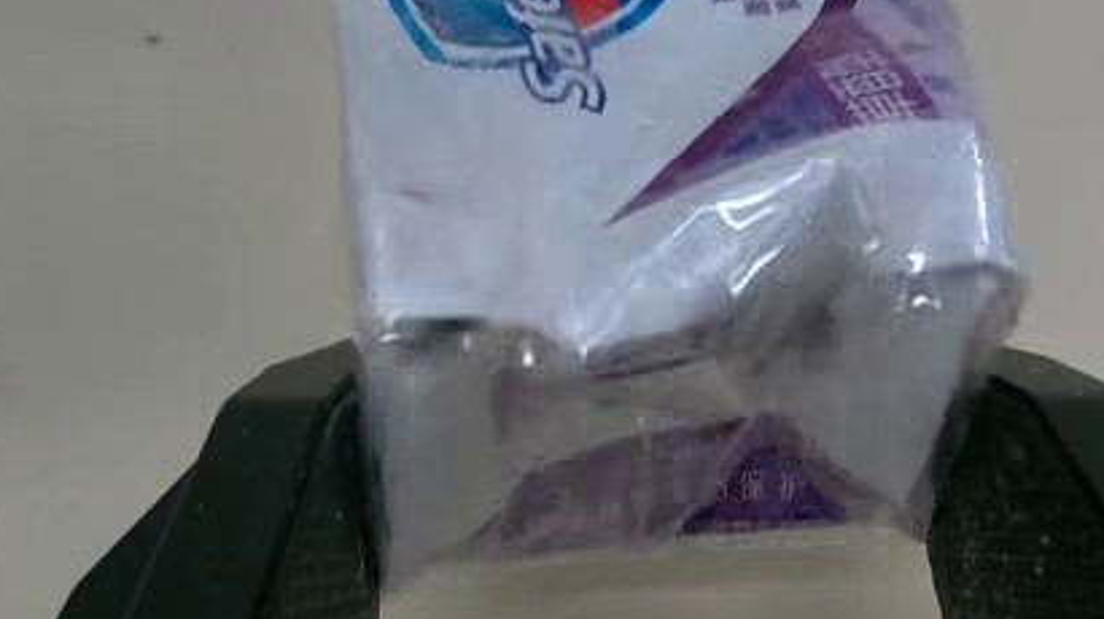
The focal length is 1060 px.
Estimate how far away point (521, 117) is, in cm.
8.6
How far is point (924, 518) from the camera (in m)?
0.091
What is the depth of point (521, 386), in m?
0.076
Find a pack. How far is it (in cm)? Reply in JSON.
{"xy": [642, 100], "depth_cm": 8.7}
